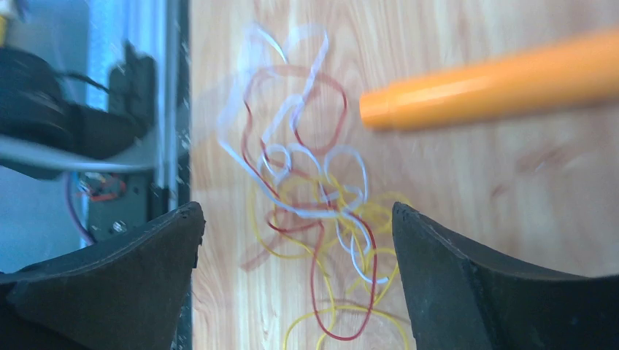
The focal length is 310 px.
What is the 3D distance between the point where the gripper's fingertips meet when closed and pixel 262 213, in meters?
0.124

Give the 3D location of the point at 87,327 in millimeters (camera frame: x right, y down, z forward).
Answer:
(-51, 36, 72)

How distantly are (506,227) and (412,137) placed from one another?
0.269ft

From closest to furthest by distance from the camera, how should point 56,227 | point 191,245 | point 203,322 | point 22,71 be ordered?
point 191,245 < point 22,71 < point 203,322 < point 56,227

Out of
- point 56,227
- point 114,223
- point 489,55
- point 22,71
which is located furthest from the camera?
point 56,227

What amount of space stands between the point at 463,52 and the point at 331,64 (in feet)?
0.317

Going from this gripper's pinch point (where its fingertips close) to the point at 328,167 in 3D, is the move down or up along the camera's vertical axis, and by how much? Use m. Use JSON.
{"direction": "up", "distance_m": 0.023}

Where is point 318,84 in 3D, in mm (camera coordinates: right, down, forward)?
(10, -72, 257)

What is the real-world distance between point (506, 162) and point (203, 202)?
0.248m

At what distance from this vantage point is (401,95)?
19.9 centimetres

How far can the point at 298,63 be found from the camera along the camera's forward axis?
0.267 metres

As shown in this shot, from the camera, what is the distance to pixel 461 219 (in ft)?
0.665

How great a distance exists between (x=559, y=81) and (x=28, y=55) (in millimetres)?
360

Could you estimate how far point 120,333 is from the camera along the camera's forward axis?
0.277 ft

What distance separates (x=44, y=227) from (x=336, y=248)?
39.6 centimetres

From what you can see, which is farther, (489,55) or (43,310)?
(489,55)

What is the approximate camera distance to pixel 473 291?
7.3cm

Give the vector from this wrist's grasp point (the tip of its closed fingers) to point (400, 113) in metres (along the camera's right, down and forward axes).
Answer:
(0.066, -0.056, 0.052)

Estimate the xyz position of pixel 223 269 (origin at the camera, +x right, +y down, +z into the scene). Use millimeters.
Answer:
(-74, 86, 280)

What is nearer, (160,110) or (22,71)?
(22,71)

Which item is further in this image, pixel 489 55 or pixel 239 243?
pixel 239 243

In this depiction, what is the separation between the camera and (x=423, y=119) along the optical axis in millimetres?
198

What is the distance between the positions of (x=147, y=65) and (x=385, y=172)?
0.278m

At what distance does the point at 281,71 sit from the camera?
274 mm

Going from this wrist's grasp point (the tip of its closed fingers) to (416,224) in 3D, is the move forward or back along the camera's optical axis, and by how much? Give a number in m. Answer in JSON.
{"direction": "back", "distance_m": 0.037}

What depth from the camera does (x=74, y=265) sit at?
76 millimetres

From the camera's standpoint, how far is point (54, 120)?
231 millimetres
